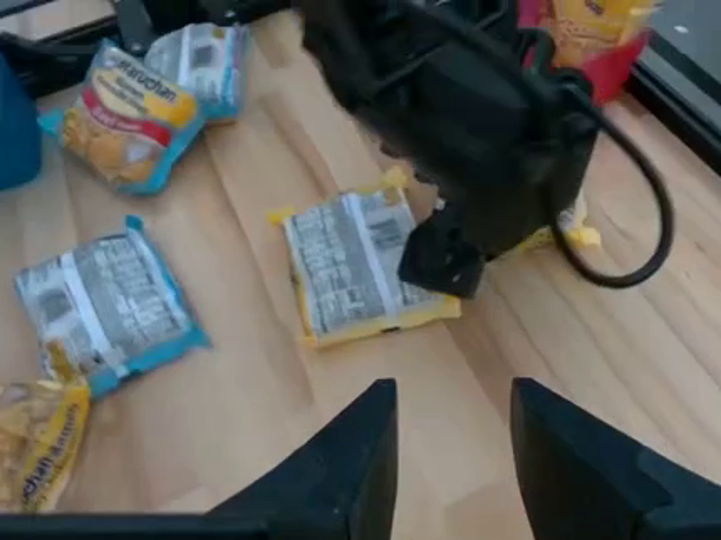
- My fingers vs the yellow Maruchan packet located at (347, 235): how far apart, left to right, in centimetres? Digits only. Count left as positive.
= +6
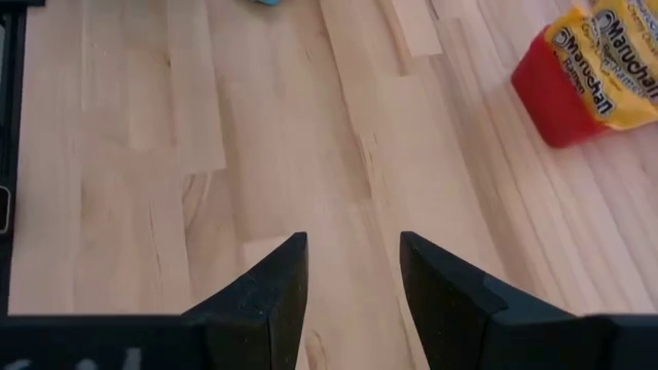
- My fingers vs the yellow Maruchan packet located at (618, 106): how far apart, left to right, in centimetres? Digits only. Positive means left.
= -25
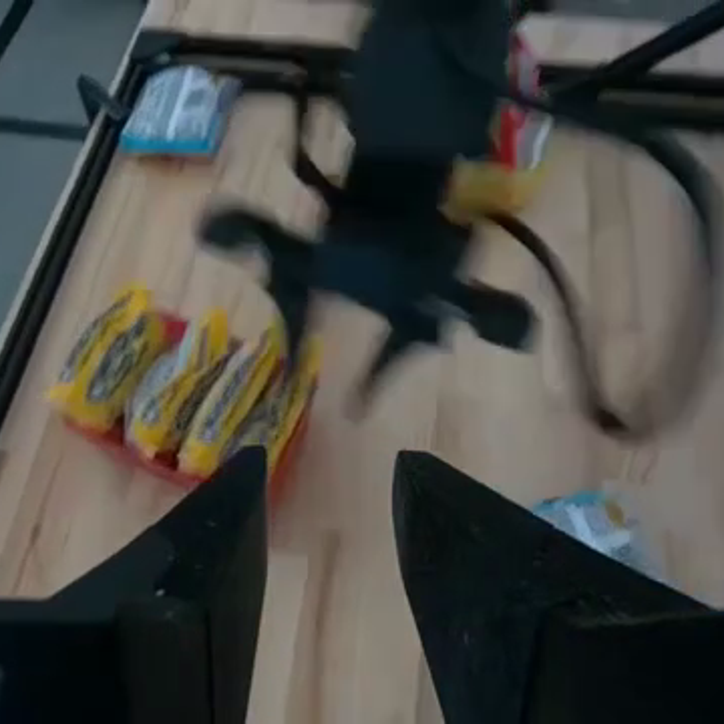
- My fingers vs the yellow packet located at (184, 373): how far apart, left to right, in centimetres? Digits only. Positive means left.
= +8
